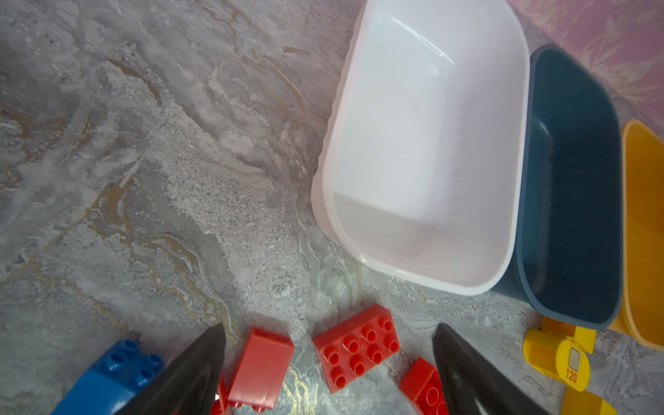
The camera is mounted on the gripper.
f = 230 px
### Please tell me whether the small red lego @ [353, 346] or the white tub is farther from the camera.
The white tub.

### From the small red lego @ [353, 346], how far is the blue lego @ [123, 370] in centimetres? A rough figure will do.
14 cm.

### Give me the longest visible dimension of the small red lego @ [353, 346]. Give it in centimetres. A rough figure will do.
6 cm.

